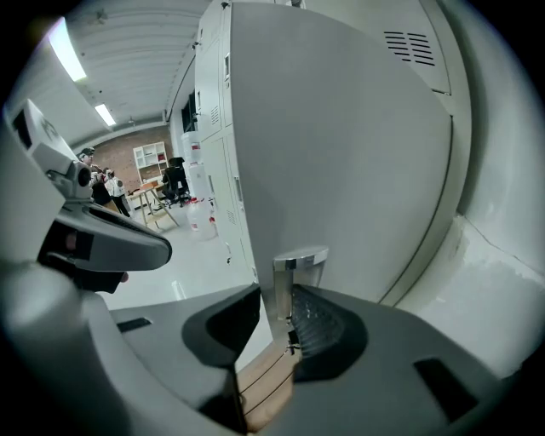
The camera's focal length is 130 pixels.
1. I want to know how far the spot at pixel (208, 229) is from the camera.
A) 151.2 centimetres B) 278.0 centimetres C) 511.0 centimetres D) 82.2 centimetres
A
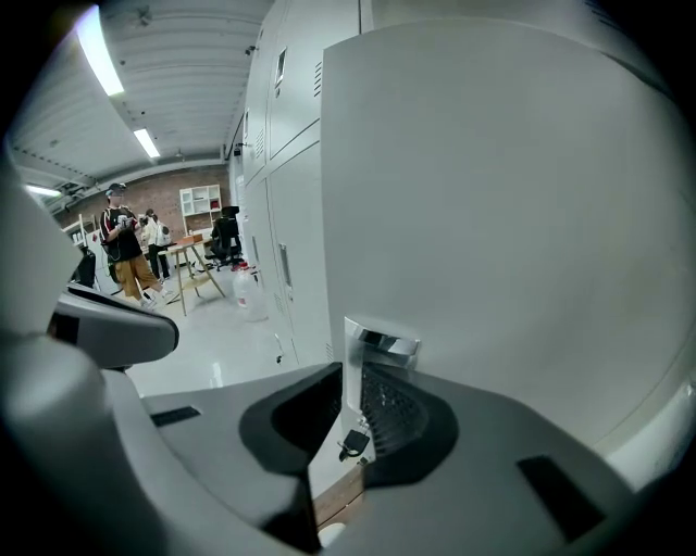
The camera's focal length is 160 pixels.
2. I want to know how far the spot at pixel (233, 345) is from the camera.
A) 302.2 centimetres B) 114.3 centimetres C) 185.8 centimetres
B
